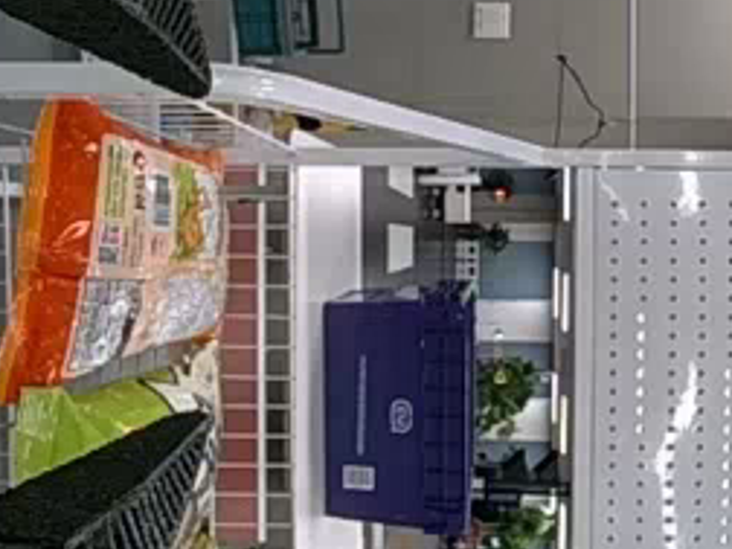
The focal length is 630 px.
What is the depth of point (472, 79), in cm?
223.3
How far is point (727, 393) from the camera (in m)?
0.539
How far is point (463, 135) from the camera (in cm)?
43.8
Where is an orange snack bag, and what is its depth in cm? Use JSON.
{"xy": [53, 228], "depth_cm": 31.9}
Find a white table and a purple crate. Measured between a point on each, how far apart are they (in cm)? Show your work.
White table: pixel (329, 228), depth: about 147.8 cm
Purple crate: pixel (373, 399), depth: about 141.6 cm
Offset in the image plane: about 40.3 cm
Depth offset = 147.8 - 141.6 = 6.2 cm
Total distance = sqrt(offset in the image plane^2 + depth offset^2) = sqrt(40.3^2 + 6.2^2) = 40.8 cm
